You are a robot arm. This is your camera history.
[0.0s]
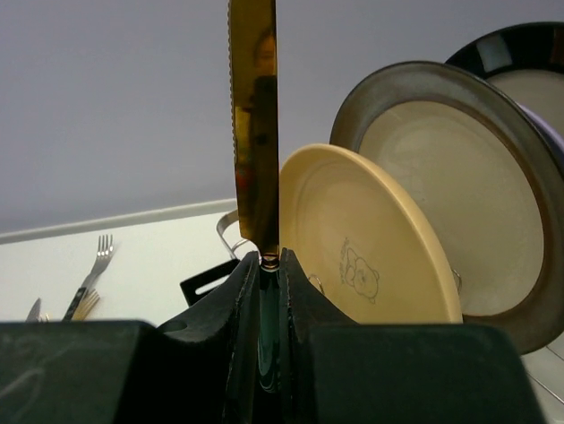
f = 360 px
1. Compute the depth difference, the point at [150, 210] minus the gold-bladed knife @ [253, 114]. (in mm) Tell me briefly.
541 millimetres.
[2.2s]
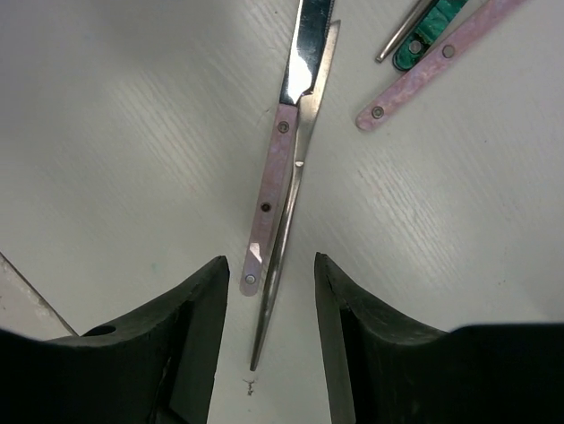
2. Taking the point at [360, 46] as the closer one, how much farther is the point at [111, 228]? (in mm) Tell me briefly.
About 28 millimetres.
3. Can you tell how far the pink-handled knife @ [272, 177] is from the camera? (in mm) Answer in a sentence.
It's roughly 203 millimetres from the lens.
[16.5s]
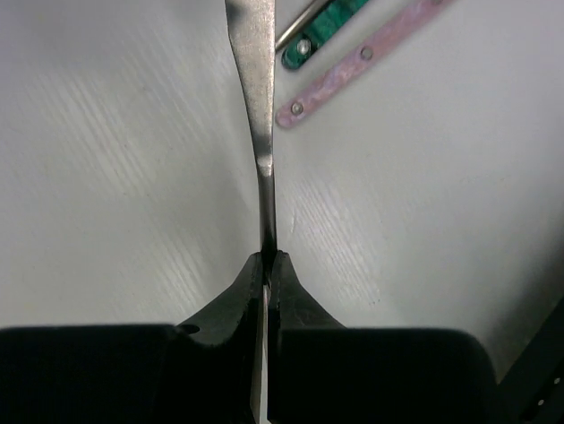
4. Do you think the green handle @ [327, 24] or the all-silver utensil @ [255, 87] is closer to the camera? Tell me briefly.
Closer: the all-silver utensil
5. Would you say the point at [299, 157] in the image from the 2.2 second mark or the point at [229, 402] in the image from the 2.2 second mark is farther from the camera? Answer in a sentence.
It would be the point at [229, 402] in the image from the 2.2 second mark.
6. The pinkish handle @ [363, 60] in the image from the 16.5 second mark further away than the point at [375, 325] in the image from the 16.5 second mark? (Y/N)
N
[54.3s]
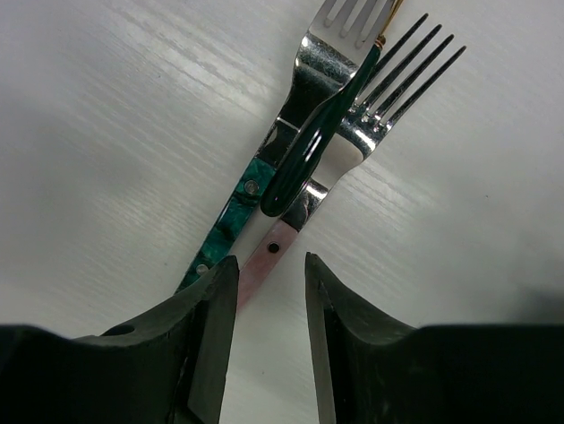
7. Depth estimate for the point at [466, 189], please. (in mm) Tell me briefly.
Somewhere near 169 millimetres.
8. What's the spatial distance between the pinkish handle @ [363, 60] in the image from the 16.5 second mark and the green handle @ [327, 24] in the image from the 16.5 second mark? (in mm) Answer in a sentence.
It comes to 25 millimetres.
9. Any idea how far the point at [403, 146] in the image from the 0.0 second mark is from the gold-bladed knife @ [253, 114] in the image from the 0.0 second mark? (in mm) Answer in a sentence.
That's roughly 206 millimetres.
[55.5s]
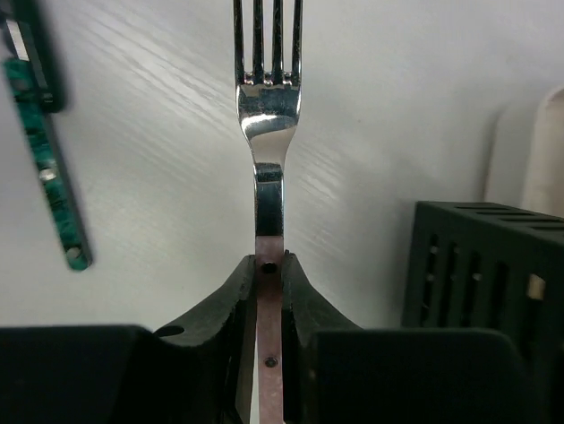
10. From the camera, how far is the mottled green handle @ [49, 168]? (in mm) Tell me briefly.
189 millimetres.
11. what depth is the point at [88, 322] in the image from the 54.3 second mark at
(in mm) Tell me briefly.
Approximately 181 millimetres.
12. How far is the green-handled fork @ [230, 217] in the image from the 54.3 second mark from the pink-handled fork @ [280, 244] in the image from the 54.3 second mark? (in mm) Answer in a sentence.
It's about 27 millimetres.
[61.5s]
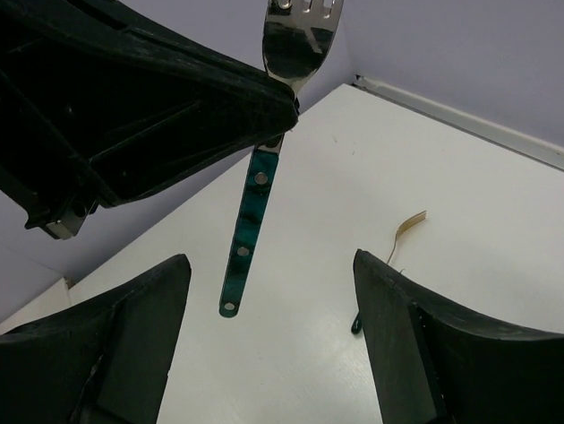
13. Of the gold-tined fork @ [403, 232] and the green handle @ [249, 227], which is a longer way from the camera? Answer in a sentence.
The gold-tined fork is further.
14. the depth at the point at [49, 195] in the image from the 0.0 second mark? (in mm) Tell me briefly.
Looks like 629 millimetres.
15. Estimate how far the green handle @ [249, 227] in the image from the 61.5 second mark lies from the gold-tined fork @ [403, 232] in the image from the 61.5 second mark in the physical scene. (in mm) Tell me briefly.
About 364 millimetres apart.
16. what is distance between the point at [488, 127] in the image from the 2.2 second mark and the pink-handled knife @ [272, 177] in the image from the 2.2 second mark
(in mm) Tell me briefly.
Best guess: 125 millimetres.
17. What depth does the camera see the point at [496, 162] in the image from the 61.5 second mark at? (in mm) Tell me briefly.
Depth: 507 millimetres.
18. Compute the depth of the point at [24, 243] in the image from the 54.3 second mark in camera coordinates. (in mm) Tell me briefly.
170 millimetres.
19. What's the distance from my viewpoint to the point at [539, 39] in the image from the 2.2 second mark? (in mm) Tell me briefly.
Maybe 185 millimetres.
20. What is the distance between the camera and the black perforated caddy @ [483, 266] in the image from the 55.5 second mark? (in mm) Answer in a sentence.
I'd estimate 131 millimetres.
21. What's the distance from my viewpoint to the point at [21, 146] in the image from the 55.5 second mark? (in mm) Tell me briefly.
188 millimetres, roughly.
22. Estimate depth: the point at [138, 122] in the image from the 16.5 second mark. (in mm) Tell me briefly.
179 millimetres.
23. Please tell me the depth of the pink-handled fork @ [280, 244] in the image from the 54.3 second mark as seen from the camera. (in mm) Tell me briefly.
About 166 millimetres from the camera.
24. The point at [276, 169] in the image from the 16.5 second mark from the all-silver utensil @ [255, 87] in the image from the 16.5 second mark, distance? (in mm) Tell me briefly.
Approximately 90 millimetres.
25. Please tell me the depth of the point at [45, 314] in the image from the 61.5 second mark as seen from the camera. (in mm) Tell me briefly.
About 634 millimetres from the camera.
